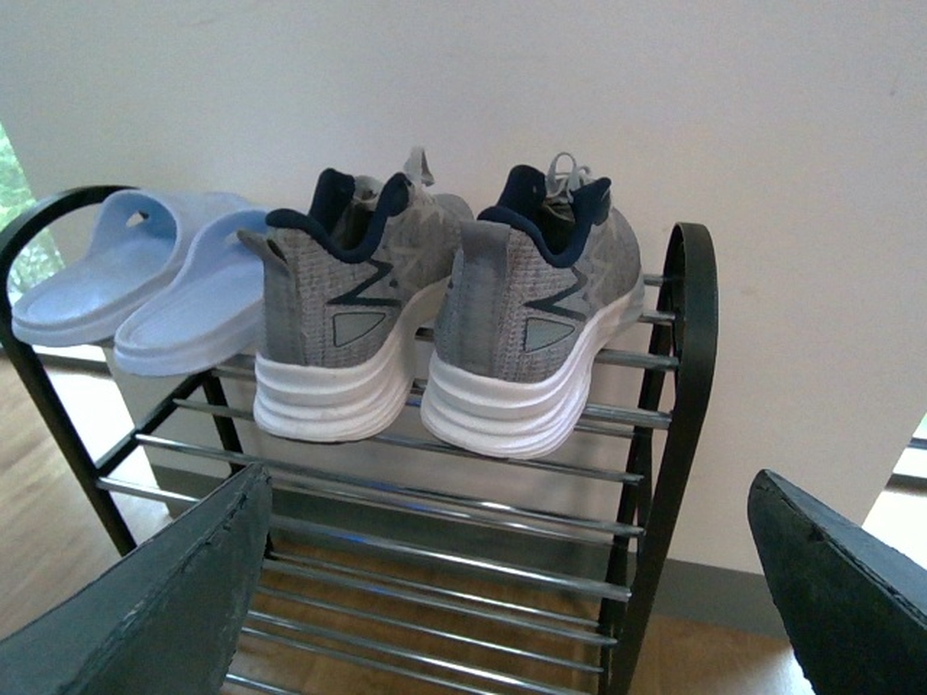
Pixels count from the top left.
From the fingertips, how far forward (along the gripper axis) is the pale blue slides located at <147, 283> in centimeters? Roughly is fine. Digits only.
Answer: 30
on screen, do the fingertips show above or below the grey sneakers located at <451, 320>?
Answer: below
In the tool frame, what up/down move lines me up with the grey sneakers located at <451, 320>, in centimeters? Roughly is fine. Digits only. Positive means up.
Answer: -7
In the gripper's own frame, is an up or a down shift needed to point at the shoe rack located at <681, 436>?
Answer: down
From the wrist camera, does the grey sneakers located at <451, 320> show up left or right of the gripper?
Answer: left
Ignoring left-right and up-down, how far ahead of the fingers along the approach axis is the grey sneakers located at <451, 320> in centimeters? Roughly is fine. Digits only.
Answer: 19
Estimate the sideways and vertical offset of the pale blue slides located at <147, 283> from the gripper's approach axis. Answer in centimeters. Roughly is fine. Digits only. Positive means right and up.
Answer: (-23, -9)
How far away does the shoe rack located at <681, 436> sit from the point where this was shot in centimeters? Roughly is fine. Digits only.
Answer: 29
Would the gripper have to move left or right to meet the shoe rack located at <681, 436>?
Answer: right
